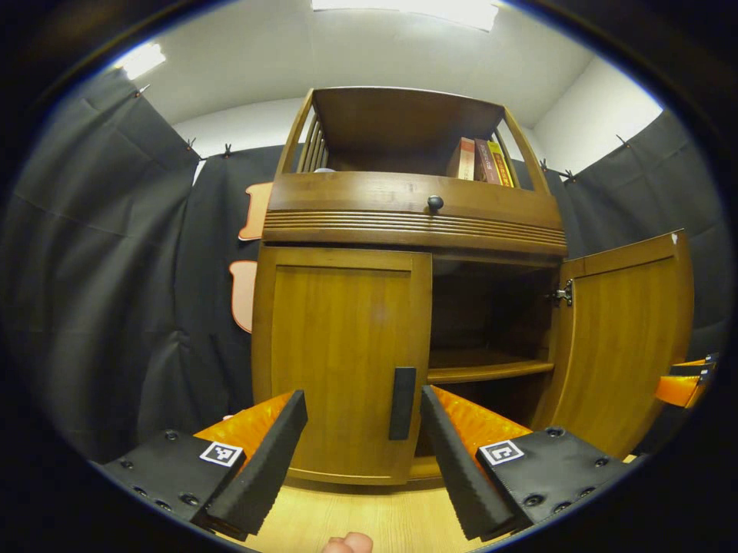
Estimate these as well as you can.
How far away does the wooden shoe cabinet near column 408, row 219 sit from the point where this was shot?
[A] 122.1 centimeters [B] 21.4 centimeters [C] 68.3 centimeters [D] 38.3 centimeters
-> D
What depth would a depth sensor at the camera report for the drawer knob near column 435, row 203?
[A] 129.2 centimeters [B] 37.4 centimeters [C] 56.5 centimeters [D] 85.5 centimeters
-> B
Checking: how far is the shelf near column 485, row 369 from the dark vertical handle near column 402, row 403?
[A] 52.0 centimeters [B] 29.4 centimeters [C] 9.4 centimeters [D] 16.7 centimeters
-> D
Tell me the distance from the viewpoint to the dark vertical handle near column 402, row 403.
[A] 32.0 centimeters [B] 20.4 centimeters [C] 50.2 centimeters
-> A
